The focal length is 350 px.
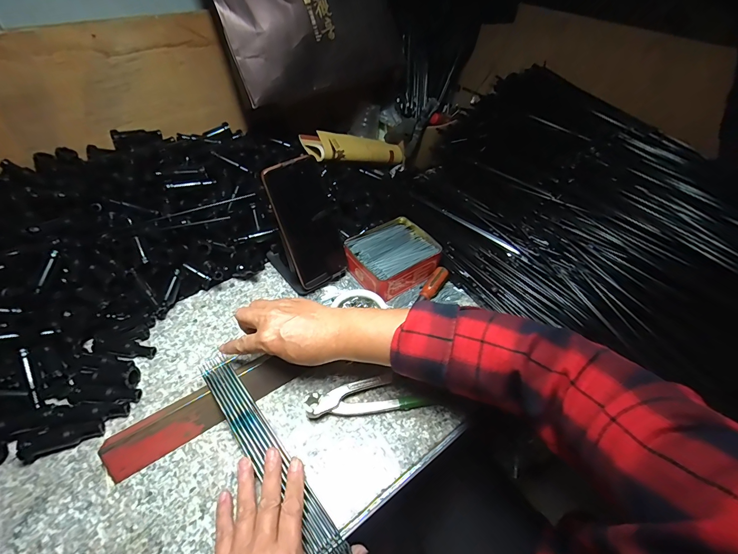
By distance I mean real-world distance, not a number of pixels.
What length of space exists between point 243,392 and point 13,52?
0.502 meters

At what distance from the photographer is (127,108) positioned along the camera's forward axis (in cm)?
52.3

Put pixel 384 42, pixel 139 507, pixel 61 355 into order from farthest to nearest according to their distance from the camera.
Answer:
pixel 384 42, pixel 61 355, pixel 139 507

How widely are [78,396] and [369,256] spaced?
1.239 ft

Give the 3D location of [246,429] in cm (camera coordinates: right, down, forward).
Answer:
(-12.6, 15.7, 35.9)

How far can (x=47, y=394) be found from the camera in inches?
15.07

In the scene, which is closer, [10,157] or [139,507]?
[139,507]

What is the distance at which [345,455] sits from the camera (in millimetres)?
361

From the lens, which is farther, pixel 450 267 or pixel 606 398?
pixel 450 267

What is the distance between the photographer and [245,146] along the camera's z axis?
593 mm

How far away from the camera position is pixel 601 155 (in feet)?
1.733

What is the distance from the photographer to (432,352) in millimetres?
320

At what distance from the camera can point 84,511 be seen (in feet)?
1.049

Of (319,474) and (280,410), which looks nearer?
(319,474)

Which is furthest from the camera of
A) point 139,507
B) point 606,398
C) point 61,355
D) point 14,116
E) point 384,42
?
point 384,42

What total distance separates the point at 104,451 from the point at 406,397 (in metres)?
0.304

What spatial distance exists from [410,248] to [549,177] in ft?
0.802

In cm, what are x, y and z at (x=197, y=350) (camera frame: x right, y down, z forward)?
(-21.6, 9.2, 43.8)

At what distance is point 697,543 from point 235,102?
2.422 ft

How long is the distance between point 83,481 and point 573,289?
1.969 ft

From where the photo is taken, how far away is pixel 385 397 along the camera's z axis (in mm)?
407

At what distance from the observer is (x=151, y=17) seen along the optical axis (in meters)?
0.488

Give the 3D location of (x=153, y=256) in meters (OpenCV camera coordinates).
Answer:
(-0.292, -0.027, 0.471)
